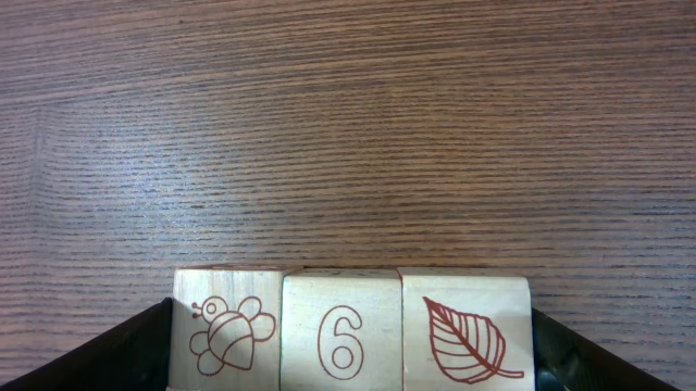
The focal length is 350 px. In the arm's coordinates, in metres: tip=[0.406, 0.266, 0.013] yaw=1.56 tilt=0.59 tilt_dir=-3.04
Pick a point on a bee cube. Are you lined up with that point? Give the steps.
Bee cube: at (228, 294)
Where the gripper would land: (343, 323)
Offset right in the picture ≈ -0.026 m
Offset up in the picture ≈ 0.009 m
Picture right, in the arm's axes = (cos(yaw), sin(yaw)) = (cos(1.56), sin(1.56)) = (0.011, 1.000)
Picture up, in the arm's axes = (-sin(yaw), cos(yaw)) = (-1.000, 0.011)
Move = offset right × picture right + offset up × picture up = -0.026 × (0.011, 1.000) + 0.009 × (-1.000, 0.011) = (-0.009, -0.026) m
New position = tip + move = (0.406, 0.266) + (-0.009, -0.026) = (0.397, 0.240) m
Length of the move = √((-0.009)² + (-0.026)²) = 0.028 m
Lined up (within 0.02 m)? 0.028 ≥ 0.02, so no
